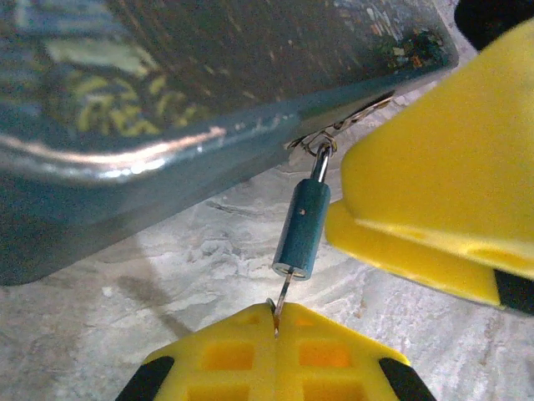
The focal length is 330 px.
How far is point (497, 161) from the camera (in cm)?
4.5
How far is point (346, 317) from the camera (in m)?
0.15
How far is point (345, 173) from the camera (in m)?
0.07
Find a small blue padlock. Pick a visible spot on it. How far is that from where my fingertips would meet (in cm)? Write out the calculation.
Where the fingertips would meet: at (275, 324), depth: about 9.3 cm
Small blue padlock: at (306, 213), depth: about 9.1 cm
Ahead = object depth - fingertip depth = 9.1 - 9.3 = -0.2 cm
Right of the fingertips: about 0.9 cm
Down from the fingertips: about -3.2 cm
Distance = sqrt(ahead^2 + right^2 + down^2) = sqrt((-0.2)^2 + 0.9^2 + (-3.2)^2) = 3.3 cm
